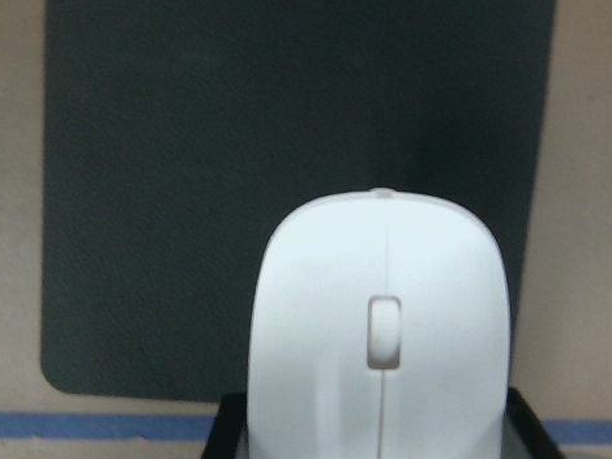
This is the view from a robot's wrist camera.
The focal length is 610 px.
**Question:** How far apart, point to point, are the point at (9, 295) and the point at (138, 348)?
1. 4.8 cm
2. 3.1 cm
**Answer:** 1. 4.8 cm

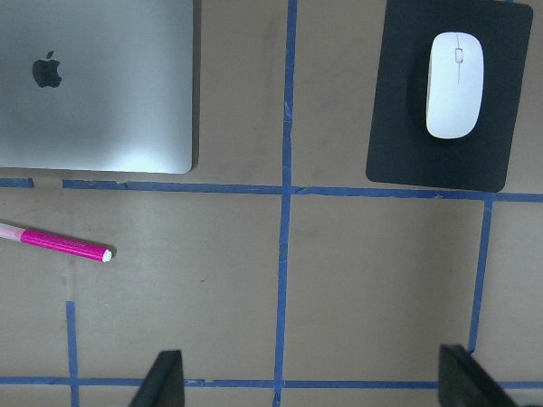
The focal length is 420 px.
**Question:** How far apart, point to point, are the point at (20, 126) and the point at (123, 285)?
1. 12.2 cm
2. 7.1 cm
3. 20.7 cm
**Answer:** 3. 20.7 cm

